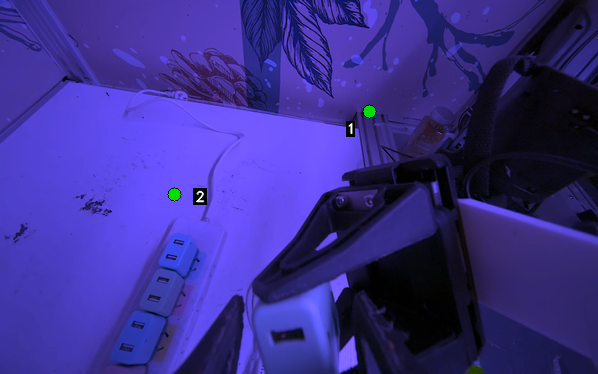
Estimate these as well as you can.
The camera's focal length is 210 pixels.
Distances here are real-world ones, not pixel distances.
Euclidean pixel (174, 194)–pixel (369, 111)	512 mm.
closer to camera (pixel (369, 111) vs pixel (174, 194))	Pixel (174, 194).
